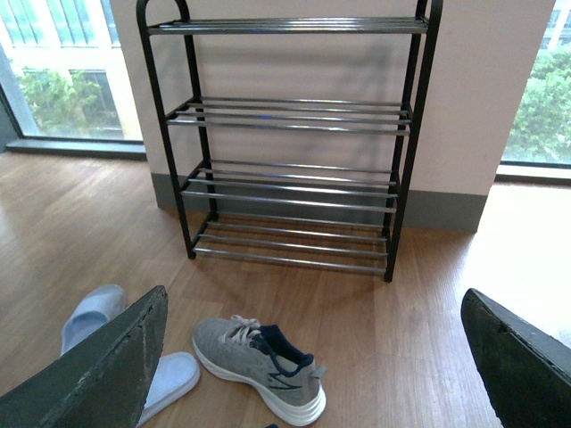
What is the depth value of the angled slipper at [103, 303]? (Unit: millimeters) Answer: It's 665 millimeters away.
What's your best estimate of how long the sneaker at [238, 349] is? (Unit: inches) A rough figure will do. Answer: About 10 inches, I think.
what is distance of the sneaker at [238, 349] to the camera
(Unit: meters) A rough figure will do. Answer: The sneaker at [238, 349] sits about 0.59 meters away.
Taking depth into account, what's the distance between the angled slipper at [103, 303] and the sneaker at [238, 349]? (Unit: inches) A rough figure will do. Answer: It's about 11 inches.
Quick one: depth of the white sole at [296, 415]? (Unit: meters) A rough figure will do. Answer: I'd estimate 0.56 meters.
